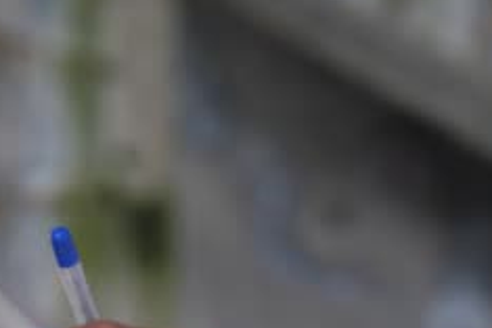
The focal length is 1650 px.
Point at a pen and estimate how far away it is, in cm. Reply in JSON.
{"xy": [74, 276], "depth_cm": 66.6}
